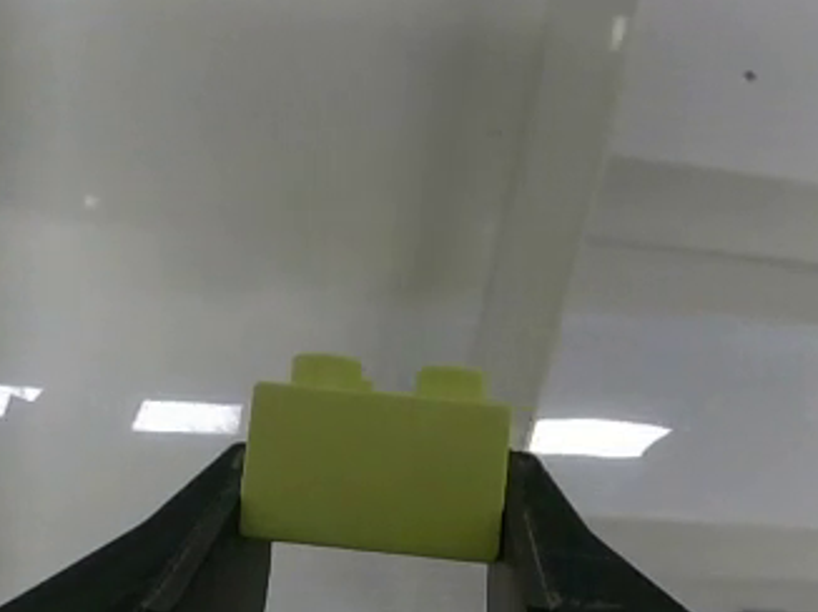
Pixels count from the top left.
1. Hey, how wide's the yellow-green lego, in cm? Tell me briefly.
Maybe 1.9 cm.
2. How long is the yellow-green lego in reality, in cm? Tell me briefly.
3.1 cm end to end.
